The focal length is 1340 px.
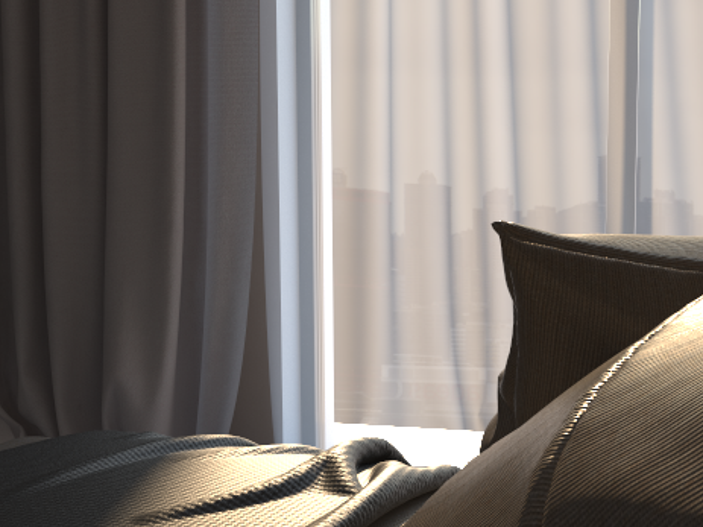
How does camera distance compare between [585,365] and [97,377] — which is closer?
[585,365]

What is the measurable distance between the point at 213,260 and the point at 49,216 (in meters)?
0.41

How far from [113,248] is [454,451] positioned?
964 millimetres

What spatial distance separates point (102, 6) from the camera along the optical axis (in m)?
3.29

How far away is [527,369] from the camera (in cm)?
84

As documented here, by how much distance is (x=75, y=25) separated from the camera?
332cm

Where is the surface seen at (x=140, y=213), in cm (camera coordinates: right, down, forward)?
(-50, -12, 325)

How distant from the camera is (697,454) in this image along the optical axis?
1.26 feet

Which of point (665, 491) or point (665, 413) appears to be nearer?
point (665, 491)

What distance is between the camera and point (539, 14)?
304 centimetres

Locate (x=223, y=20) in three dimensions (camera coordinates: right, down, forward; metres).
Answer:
(-0.30, -0.58, 3.21)

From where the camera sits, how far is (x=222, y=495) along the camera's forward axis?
1400mm

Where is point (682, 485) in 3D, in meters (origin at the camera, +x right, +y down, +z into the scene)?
(0.10, 0.06, 0.38)

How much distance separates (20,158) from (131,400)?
66 centimetres

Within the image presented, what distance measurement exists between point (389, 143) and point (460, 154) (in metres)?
0.22

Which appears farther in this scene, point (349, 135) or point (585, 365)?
point (349, 135)

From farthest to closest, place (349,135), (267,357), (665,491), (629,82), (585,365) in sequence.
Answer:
(267,357) > (349,135) > (629,82) > (585,365) > (665,491)

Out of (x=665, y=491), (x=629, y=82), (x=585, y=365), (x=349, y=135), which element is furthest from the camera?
(x=349, y=135)

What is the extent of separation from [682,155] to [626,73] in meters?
0.23

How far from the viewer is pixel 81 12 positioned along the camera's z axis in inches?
130

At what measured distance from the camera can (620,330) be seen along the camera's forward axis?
2.59 feet

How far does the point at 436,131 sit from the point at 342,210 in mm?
299

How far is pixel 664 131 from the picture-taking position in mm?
3073
